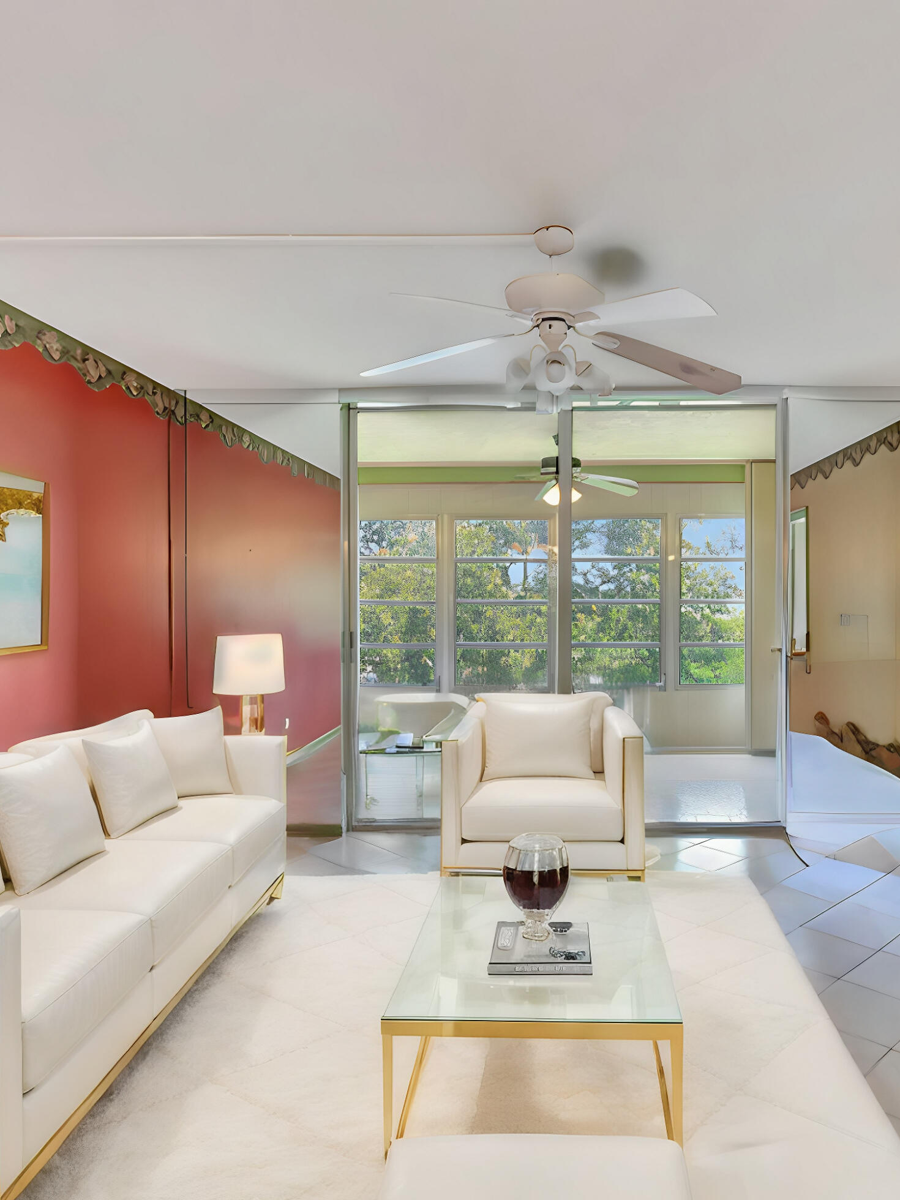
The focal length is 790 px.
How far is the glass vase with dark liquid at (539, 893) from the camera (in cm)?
207.6
